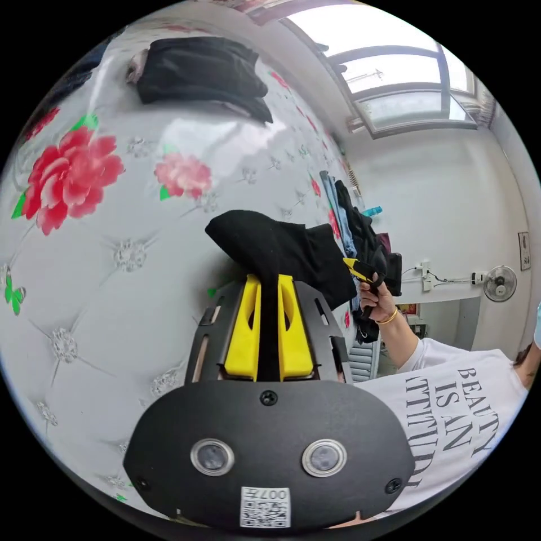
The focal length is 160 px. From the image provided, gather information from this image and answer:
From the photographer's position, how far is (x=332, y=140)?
1.20 meters

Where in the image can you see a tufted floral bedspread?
[112, 236]

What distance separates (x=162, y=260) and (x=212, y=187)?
127 millimetres

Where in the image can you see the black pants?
(282, 248)

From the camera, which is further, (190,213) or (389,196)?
(389,196)

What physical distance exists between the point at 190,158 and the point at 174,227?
11.2 centimetres

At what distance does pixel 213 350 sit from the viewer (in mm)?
66

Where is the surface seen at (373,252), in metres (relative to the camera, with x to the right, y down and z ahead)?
(0.601, -0.133, 0.823)

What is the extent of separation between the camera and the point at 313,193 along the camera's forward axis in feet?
1.60

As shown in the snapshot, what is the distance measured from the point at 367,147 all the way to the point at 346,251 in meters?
1.64

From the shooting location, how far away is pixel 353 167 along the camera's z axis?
1.47 m

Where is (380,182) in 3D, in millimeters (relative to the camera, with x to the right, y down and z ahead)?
(1189, -1016, 1334)

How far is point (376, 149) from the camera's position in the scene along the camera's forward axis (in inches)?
47.52

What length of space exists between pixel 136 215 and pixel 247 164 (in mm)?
221

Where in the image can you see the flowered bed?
(112,282)

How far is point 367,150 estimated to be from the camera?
128.1 centimetres

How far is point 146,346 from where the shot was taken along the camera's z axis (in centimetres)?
12.1

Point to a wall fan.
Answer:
(499,283)

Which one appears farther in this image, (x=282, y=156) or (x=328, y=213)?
(x=328, y=213)

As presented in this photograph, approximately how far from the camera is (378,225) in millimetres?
1473

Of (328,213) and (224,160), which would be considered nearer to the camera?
(224,160)
